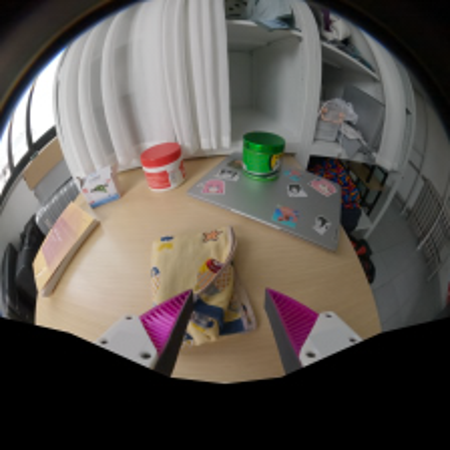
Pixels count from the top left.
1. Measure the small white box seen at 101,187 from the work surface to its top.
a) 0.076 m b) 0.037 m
a
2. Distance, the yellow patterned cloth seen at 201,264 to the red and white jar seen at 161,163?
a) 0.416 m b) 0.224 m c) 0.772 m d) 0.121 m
b
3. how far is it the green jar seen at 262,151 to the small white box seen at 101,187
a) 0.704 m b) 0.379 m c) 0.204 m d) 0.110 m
b
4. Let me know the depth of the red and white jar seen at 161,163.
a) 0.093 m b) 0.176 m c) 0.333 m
c
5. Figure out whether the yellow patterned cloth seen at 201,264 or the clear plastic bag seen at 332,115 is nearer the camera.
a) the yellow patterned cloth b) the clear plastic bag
a
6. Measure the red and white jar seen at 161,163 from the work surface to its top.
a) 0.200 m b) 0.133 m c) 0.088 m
c
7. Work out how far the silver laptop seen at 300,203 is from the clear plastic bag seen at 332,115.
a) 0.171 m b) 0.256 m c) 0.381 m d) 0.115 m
c
